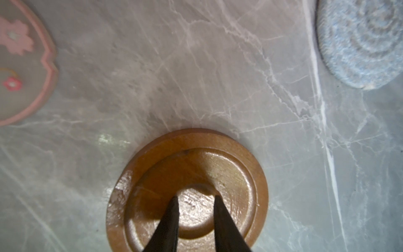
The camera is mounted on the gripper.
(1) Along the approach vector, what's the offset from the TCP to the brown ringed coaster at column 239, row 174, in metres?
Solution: 0.010 m
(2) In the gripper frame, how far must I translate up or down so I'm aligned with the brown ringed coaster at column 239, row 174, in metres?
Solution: up: 0.015 m
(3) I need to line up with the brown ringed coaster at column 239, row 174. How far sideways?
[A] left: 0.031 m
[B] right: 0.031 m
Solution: [B]
